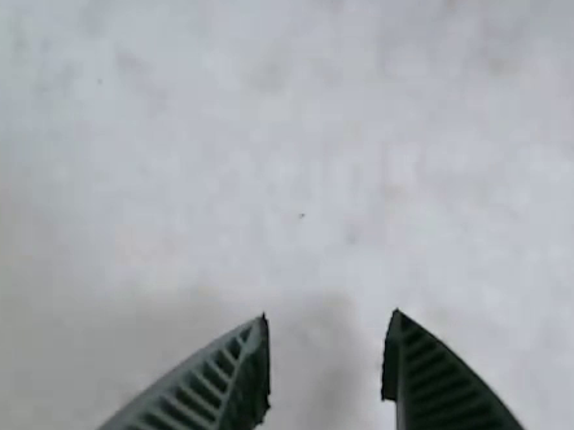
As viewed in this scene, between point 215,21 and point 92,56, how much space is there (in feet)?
0.12

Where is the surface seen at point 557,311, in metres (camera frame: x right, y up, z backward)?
(0.064, -0.023, -0.136)

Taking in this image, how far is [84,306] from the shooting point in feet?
0.50

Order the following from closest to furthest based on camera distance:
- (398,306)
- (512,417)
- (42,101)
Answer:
(512,417) → (398,306) → (42,101)

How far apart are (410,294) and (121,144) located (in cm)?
8.6

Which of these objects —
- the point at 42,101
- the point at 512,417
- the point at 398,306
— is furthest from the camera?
the point at 42,101

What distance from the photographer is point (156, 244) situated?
0.15 metres

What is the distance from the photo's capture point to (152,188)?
0.515ft

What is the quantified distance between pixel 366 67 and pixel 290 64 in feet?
0.07

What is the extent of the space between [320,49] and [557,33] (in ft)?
0.20

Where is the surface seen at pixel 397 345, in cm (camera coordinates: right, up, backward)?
(2.2, -2.6, -11.7)

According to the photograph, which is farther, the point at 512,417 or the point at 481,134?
the point at 481,134

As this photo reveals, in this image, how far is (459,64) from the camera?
151 mm

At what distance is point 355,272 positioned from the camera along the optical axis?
14.5cm

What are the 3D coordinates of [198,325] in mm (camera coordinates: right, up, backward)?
(-22, -28, -148)

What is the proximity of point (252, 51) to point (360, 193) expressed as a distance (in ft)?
0.16

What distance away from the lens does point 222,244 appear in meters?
0.15

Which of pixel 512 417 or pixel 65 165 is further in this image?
pixel 65 165

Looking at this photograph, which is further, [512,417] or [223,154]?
[223,154]

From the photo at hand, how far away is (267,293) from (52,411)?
62mm

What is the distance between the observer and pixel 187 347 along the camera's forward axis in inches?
5.78

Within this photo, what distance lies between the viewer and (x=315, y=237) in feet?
0.48

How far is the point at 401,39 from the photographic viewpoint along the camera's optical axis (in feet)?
0.51
